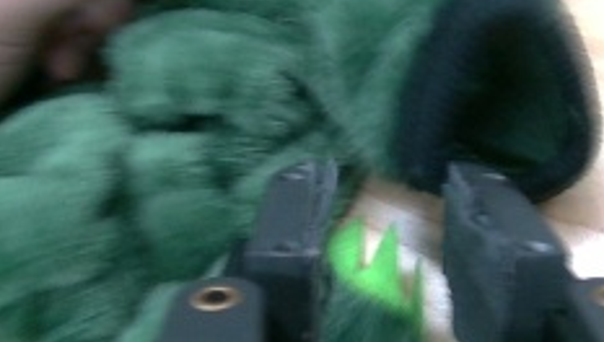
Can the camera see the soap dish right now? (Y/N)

N

dark-lined cuff visible? (Y/N)

Y

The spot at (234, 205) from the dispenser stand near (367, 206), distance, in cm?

Not found

